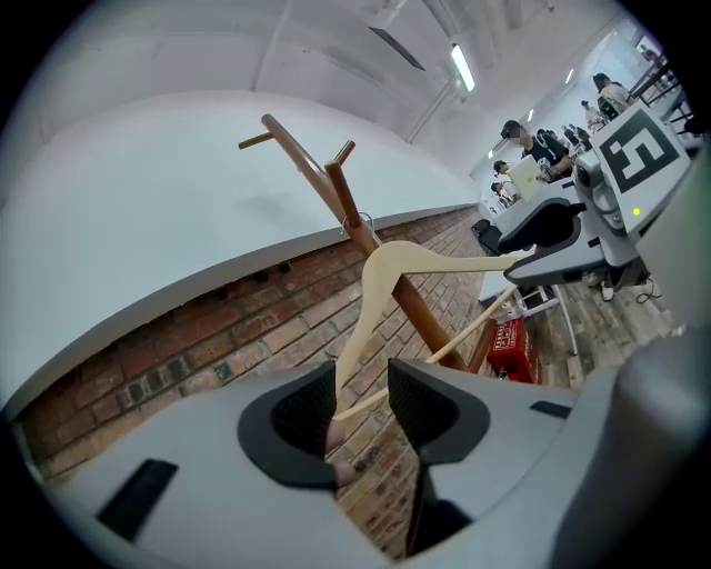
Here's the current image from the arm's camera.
Camera-to-spot at (314,239) range? 44.9 cm
how much further is the spot at (388,205) than the spot at (366,418) from the cam 30.3 cm
farther from camera: the spot at (448,158) or the spot at (283,308)? The spot at (448,158)
Estimate the camera's range to the spot at (281,135). 27.0 cm
What's the depth to the spot at (467,236)? 153.7 cm
Tell me the distance between the spot at (283,308) and the spot at (314,239). 20.8 cm
